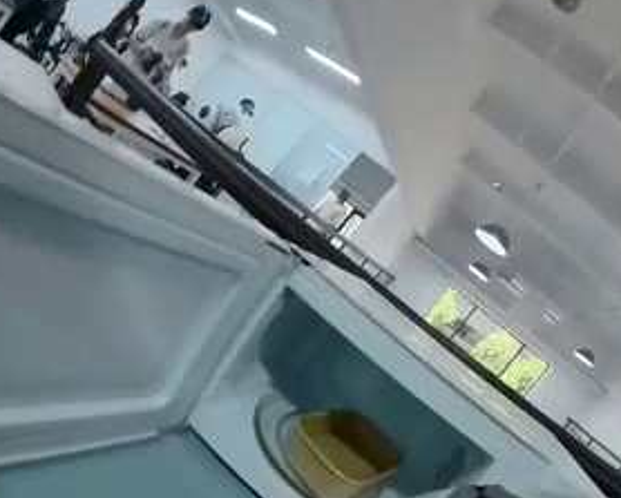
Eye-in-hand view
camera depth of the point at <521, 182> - 173.7 in
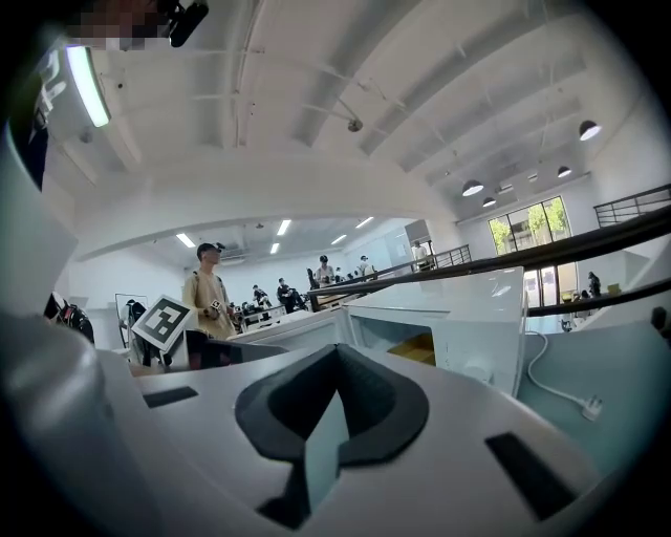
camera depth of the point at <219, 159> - 69.6 in
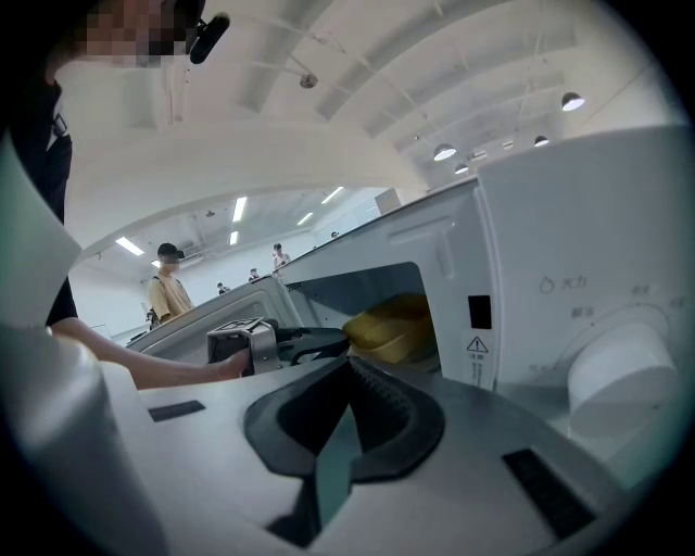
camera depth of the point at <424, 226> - 3.2 in
